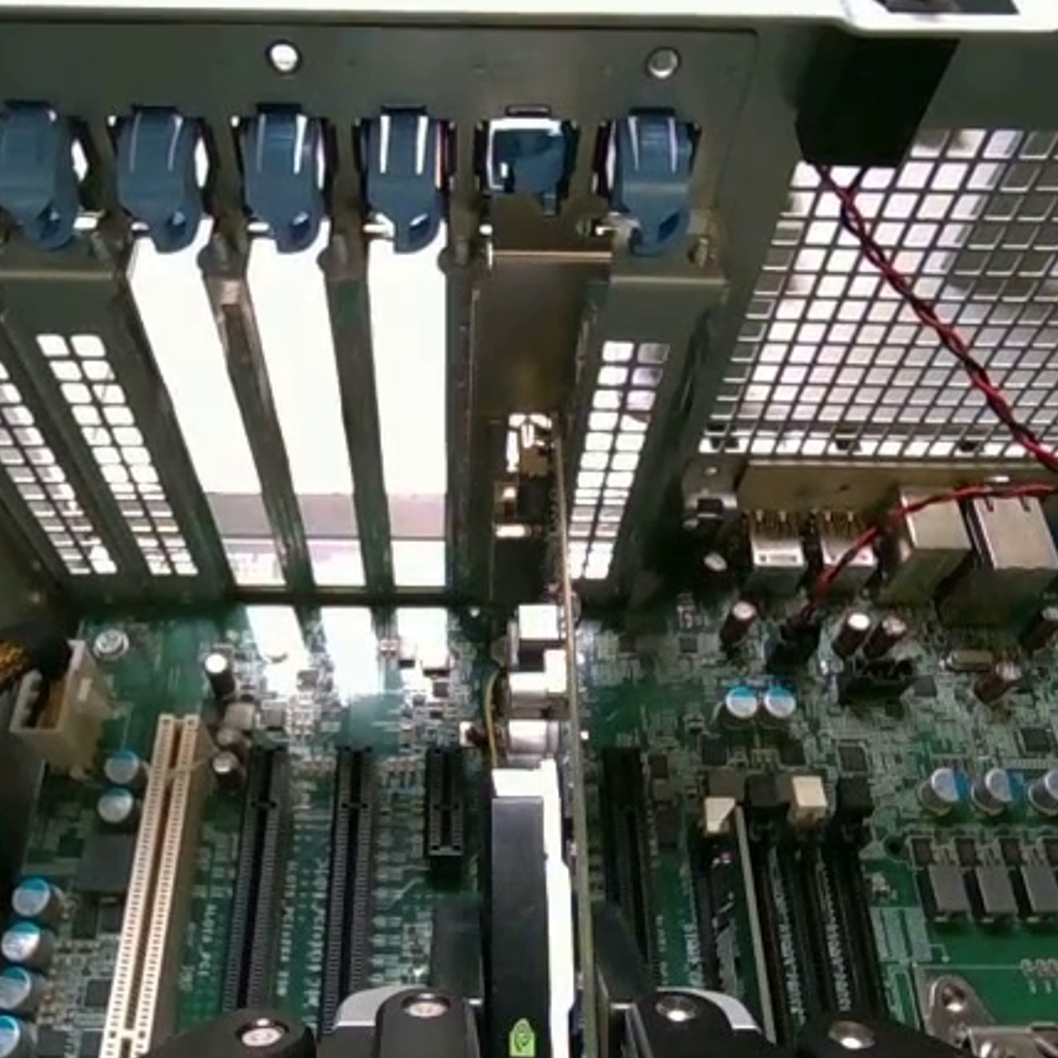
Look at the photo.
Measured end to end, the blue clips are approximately 1 inch.
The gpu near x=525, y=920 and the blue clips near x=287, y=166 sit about 5 inches from each other.
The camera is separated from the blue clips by 6 inches.
